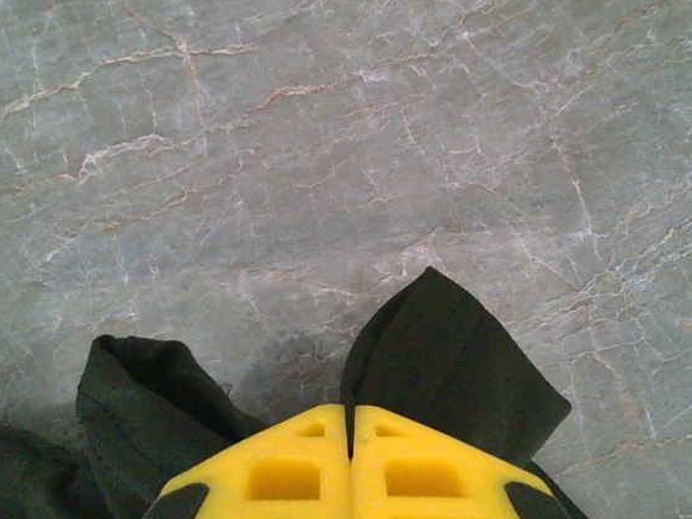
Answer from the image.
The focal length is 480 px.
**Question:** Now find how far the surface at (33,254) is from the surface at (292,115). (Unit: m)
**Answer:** 0.122 metres.

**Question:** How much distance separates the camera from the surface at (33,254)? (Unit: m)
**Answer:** 0.200 metres.

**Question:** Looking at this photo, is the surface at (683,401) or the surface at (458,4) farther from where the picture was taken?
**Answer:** The surface at (458,4).

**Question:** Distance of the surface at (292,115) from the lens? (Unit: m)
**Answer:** 0.201 metres.

